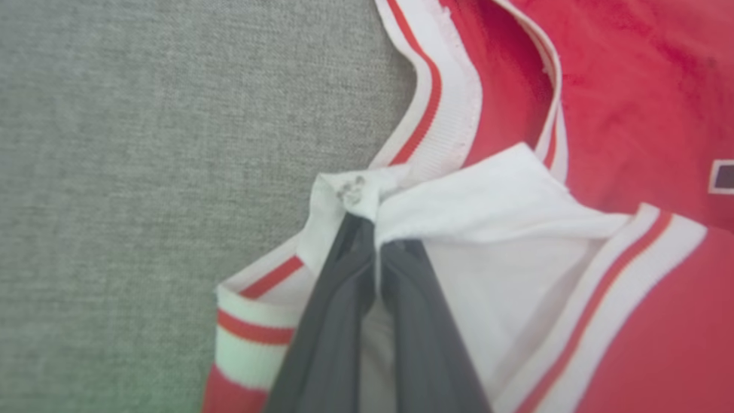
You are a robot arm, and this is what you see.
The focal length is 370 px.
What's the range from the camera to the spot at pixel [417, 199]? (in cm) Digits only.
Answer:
9.7
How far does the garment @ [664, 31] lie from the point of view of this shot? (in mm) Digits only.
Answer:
133
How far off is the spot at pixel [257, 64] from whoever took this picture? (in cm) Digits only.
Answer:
11.1
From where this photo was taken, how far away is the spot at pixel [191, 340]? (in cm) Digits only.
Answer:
9.2
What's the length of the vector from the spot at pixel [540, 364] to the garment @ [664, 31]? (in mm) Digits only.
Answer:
138
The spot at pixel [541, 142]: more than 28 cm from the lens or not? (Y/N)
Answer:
N
